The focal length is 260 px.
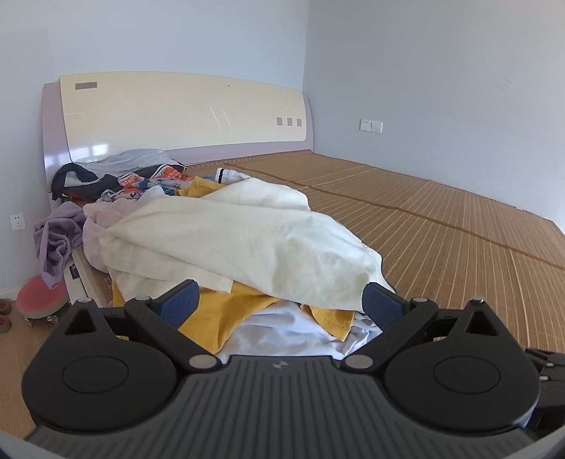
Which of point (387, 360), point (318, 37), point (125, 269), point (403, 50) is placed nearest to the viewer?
point (387, 360)

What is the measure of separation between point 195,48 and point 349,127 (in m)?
1.24

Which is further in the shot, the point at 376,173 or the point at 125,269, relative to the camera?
the point at 376,173

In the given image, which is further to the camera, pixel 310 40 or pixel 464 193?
pixel 310 40

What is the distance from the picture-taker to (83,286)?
0.43 meters

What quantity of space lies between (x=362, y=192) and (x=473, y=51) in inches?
52.95

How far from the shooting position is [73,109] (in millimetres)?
794

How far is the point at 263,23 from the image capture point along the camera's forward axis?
1.48 metres

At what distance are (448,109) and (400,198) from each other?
0.94 m

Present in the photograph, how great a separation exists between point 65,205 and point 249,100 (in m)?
1.28

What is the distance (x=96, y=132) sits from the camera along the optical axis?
90.4 cm

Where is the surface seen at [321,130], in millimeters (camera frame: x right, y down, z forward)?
(328, -738, 2044)

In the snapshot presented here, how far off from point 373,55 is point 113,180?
183.7 cm

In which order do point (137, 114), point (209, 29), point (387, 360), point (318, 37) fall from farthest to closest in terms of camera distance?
point (318, 37) > point (209, 29) > point (137, 114) > point (387, 360)

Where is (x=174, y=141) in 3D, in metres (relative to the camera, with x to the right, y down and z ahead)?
(-0.537, -0.402, 1.218)

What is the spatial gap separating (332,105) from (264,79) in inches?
22.80

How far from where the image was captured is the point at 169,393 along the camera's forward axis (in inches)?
1.81

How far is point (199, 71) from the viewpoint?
128.6 cm

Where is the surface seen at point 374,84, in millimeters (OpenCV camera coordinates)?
(676, -996, 1651)

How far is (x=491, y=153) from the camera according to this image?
49.51 inches

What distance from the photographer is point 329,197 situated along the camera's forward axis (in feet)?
3.25

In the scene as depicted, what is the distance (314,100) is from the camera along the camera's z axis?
6.581 ft

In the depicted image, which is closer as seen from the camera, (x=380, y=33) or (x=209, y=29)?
(x=209, y=29)
